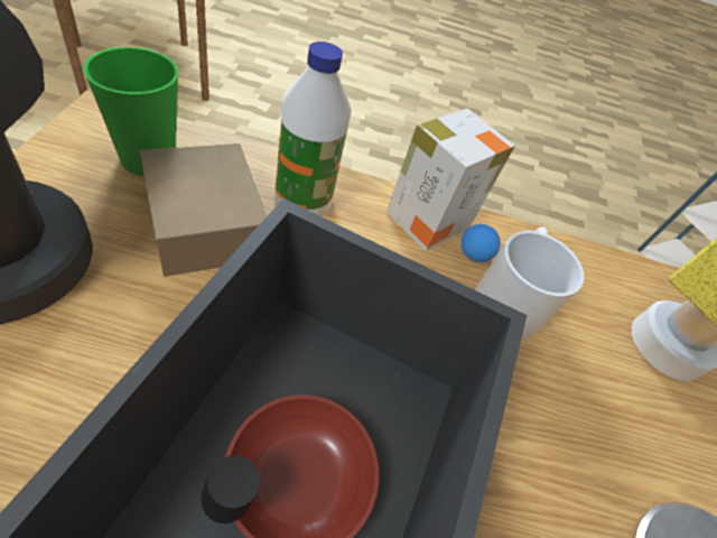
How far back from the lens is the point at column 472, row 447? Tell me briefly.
27.3 centimetres.
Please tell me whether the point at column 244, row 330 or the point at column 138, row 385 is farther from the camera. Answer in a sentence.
That would be the point at column 244, row 330.
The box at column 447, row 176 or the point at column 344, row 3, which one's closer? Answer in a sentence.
It looks like the box at column 447, row 176 is nearer.
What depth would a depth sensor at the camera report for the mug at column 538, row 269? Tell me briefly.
Around 48.8 centimetres.
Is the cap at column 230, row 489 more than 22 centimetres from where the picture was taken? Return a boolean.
True
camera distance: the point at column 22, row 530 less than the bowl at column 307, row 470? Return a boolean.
True
